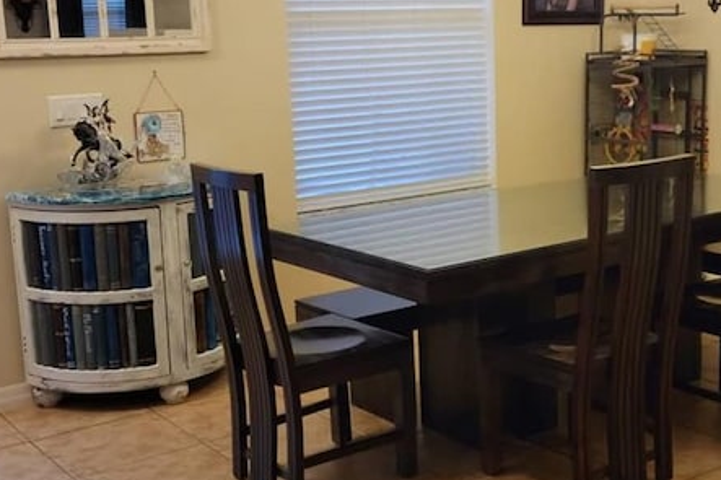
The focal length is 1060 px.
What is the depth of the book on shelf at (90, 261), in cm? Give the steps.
Edge pixels: (86, 224), (89, 290)
Physical size ≈ 23.3 cm
Apparent size = sqrt((89 - 86)^2 + (290 - 224)^2) = 66 px
Distance = focal length * physical size / apparent size = 1060 * 23.3 / 66 = 374.2 cm
